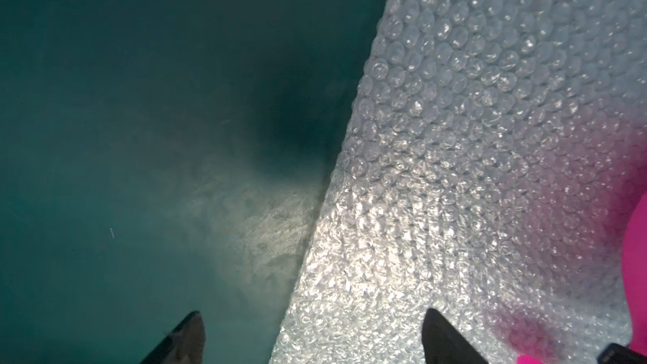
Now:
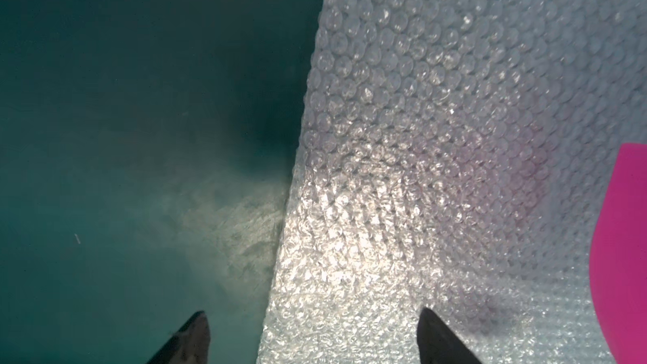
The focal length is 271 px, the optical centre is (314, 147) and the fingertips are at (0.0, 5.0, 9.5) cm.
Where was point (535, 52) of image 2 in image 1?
[597, 84]
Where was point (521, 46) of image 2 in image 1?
[582, 76]
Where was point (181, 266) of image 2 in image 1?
[205, 270]
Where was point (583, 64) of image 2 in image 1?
out of view
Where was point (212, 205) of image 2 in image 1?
[242, 212]
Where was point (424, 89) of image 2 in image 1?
[474, 108]
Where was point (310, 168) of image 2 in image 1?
[349, 175]
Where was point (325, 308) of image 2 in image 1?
[344, 318]
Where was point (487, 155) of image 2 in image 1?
[531, 185]
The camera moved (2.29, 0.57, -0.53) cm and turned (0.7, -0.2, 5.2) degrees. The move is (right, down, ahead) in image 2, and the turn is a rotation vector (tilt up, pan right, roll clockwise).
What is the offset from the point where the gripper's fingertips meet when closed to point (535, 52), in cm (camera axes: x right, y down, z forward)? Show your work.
In image 1: (597, 84)
Lens distortion: small
Without the rotation = (597, 84) rotated by (-0.7, 0.2, -5.2) degrees = (591, 62)
Shift in x = 591 - 535 = 56 px
Pixels from centre = 591 - 314 = 277 px
Depth = (focal length * move right - pixels from centre * move ahead) / shift = (271 * 2.29 - 277 * (-0.53)) / 56 = (620.59 - (-146.81)) / 56 = 767.4 / 56 = 13.7 cm
Right of the camera ~ 11.2 cm
Down from the camera ~ -4.5 cm
Offset = (right, down, depth) - fingertips = (11.2, -4.5, 13.7) - (0.0, 5.0, 9.5) = (11.2, -9.5, 4.2) cm
Between the fingers? no
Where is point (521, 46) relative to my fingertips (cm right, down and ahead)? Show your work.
In image 1: (582, 76)
Lens distortion: small
Without the rotation = (582, 76) rotated by (-0.7, 0.2, -5.2) degrees = (575, 55)
Shift in x = 575 - 521 = 54 px
Pixels from centre = 575 - 314 = 261 px
Depth = (focal length * move right - pixels from centre * move ahead) / shift = (271 * 2.29 - 261 * (-0.53)) / 54 = (620.59 - (-138.33)) / 54 = 758.92 / 54 = 14.1 cm
Right of the camera ~ 10.8 cm
Down from the camera ~ -4.9 cm
Offset = (right, down, depth) - fingertips = (10.8, -4.9, 14.1) - (0.0, 5.0, 9.5) = (10.8, -9.9, 4.6) cm
Between the fingers? no
